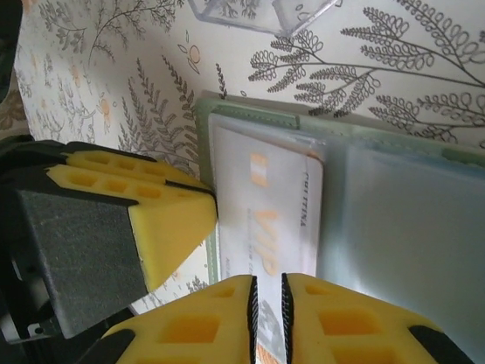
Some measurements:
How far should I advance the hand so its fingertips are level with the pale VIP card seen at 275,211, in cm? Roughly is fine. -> ~3 cm
